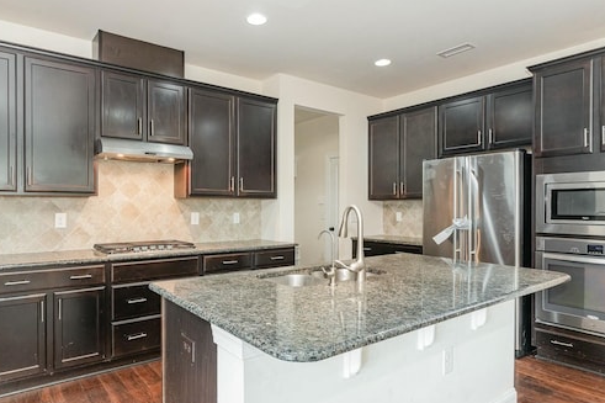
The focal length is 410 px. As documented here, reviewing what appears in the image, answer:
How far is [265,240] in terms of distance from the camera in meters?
4.42

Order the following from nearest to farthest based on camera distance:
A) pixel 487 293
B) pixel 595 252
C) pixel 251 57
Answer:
pixel 487 293 → pixel 595 252 → pixel 251 57

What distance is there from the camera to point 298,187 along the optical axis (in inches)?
279

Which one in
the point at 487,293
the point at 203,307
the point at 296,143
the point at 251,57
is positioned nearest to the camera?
the point at 203,307

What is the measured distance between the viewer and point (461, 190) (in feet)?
12.8

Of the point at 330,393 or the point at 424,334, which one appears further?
the point at 424,334

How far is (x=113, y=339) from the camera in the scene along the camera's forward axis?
3.01 meters

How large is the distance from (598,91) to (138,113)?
11.8 feet

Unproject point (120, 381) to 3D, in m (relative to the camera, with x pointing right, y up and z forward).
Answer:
(-1.34, -1.32, 2.88)

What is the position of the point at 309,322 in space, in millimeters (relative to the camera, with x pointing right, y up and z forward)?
(22, -393, 1313)

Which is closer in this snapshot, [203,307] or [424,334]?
[203,307]

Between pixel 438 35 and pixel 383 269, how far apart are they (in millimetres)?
2211

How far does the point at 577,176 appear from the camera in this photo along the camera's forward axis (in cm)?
328

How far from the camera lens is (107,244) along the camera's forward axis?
3463 millimetres

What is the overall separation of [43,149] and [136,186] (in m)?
0.91

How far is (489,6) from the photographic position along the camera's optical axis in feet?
9.99

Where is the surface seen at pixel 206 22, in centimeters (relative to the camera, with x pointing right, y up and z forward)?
(-76, 140, 319)

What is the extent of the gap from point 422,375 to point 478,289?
1.67 ft

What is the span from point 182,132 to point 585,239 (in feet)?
11.2

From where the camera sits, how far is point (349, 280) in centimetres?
216

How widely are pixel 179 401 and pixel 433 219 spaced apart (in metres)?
3.09

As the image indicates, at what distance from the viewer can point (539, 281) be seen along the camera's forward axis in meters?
2.06

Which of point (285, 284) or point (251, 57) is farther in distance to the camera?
point (251, 57)
